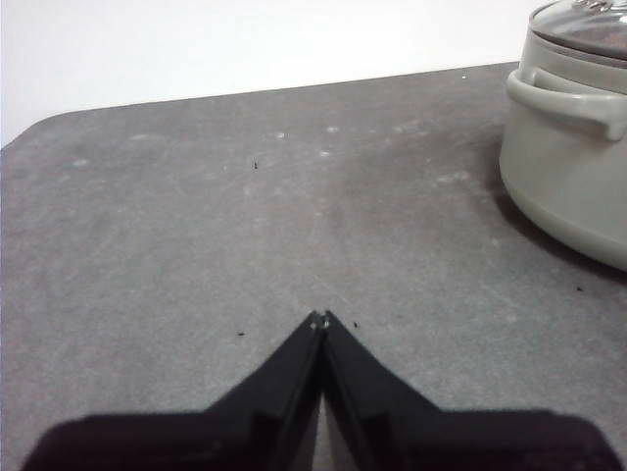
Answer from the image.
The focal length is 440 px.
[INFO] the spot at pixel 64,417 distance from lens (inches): 9.5
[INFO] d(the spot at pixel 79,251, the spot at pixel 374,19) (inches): 20.9
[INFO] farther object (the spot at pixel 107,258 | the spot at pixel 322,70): spot at pixel 322,70
